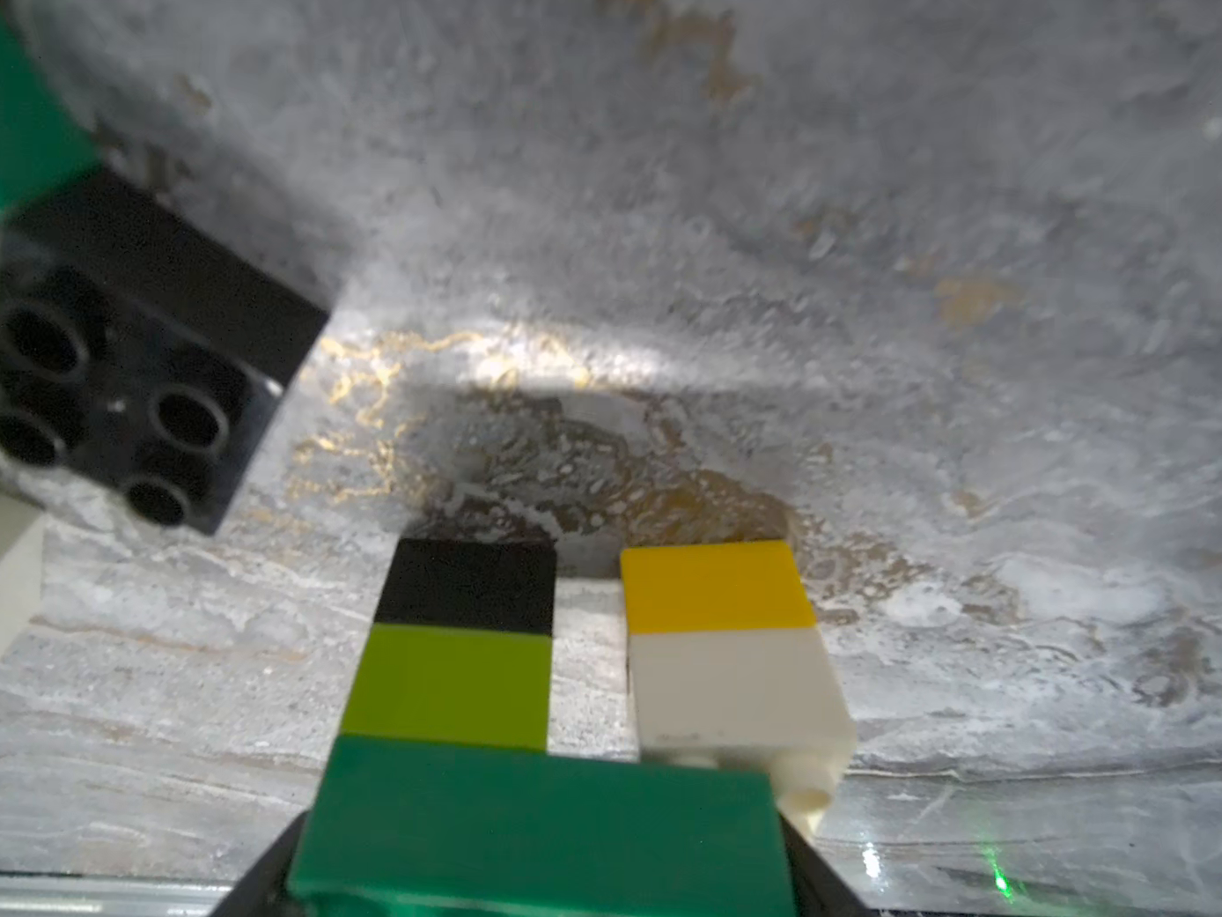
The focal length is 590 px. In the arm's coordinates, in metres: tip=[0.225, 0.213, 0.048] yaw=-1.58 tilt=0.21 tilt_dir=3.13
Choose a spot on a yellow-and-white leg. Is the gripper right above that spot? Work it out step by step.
Yellow-and-white leg: at (728, 647)
Going straight down, the gripper lands at: (546, 842)
Gap right in the image ≈ 0.030 m
Gap up in the image ≈ 0.021 m
Image right, in the arm's axes = (cos(yaw), sin(yaw)) = (cos(-1.58), sin(-1.58)) = (-0.009, -1.000)
Image up, in the arm's axes = (-sin(yaw), cos(yaw)) = (1.000, -0.009)
Move = gap right × image right + gap up × image up = 0.030 × (-0.009, -1.000) + 0.021 × (1.000, -0.009) = (0.021, -0.030) m
Target = tip + move = (0.225, 0.213) + (0.021, -0.030) = (0.246, 0.183) m
Length of the move = √(0.021² + (-0.030)²) = 0.037 m
Lined up (within 0.02 m)? 0.037 ≥ 0.02, so no
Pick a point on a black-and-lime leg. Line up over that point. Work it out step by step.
Black-and-lime leg: at (455, 647)
Going straight down, the gripper lands at: (546, 842)
Gap right in the image ≈ -0.015 m
Gap up in the image ≈ 0.022 m
Image right, in the arm's axes = (cos(yaw), sin(yaw)) = (cos(-1.58), sin(-1.58)) = (-0.009, -1.000)
Image up, in the arm's axes = (-sin(yaw), cos(yaw)) = (1.000, -0.009)
Move = gap right × image right + gap up × image up = -0.015 × (-0.009, -1.000) + 0.022 × (1.000, -0.009) = (0.022, 0.015) m
Target = tip + move = (0.225, 0.213) + (0.022, 0.015) = (0.247, 0.228) m
Length of the move = √(0.022² + 0.015²) = 0.027 m
Lined up before moving (within 0.02 m)? 0.027 ≥ 0.02, so no
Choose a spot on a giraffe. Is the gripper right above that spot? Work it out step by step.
Giraffe: at (526, 814)
Going straight down, the gripper lands at: (546, 842)
Gap right in the image ≈ -0.003 m
Gap up in the image ≈ 0.020 m
Image right, in the arm's axes = (cos(yaw), sin(yaw)) = (cos(-1.58), sin(-1.58)) = (-0.009, -1.000)
Image up, in the arm's axes = (-sin(yaw), cos(yaw)) = (1.000, -0.009)
Move = gap right × image right + gap up × image up = -0.003 × (-0.009, -1.000) + 0.020 × (1.000, -0.009) = (0.020, 0.003) m
Target = tip + move = (0.225, 0.213) + (0.020, 0.003) = (0.245, 0.216) m
Length of the move = √(0.020² + 0.003²) = 0.02022 m
Lined up (within 0.02 m)? 0.02022 ≥ 0.02, so no
